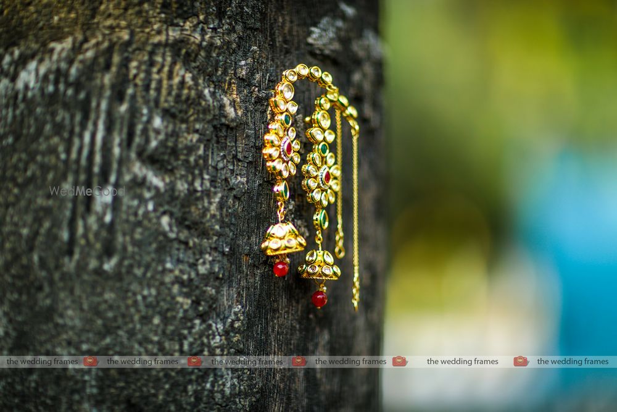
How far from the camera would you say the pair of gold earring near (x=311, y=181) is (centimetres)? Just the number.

37.3

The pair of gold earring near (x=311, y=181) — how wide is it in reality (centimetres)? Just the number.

3.8

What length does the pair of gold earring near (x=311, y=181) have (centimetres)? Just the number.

11.5

